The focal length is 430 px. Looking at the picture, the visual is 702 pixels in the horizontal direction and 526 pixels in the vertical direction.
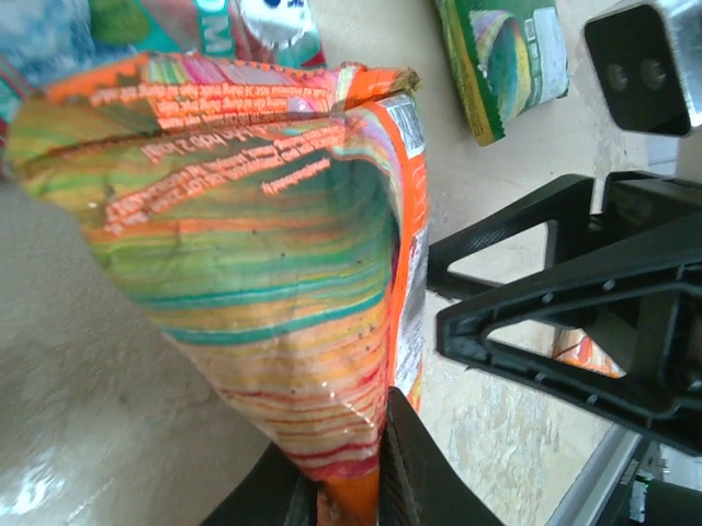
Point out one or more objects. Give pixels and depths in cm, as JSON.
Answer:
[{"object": "orange packet", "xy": [253, 252], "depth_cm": 6.1}]

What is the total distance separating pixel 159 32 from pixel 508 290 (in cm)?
11.5

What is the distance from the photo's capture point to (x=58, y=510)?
0.108 meters

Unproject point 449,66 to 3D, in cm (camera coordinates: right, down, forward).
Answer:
(5.9, -11.1, 24.3)

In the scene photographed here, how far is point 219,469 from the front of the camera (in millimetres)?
138

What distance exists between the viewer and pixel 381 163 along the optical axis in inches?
3.32

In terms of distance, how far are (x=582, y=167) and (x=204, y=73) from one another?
403 mm

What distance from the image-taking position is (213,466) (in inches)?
5.37

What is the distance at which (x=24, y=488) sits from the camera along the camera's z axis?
104 mm

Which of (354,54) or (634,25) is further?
(354,54)

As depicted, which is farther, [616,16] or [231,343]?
[616,16]

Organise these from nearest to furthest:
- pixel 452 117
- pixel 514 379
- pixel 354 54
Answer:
pixel 514 379 < pixel 354 54 < pixel 452 117

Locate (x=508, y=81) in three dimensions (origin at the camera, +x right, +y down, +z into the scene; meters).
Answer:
(0.091, -0.100, 0.238)

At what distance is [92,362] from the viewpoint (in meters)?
0.115

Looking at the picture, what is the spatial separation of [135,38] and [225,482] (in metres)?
0.133

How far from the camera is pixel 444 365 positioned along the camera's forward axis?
0.224m

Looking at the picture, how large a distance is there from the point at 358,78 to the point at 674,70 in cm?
9.6

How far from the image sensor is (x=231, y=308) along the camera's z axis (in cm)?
5.9
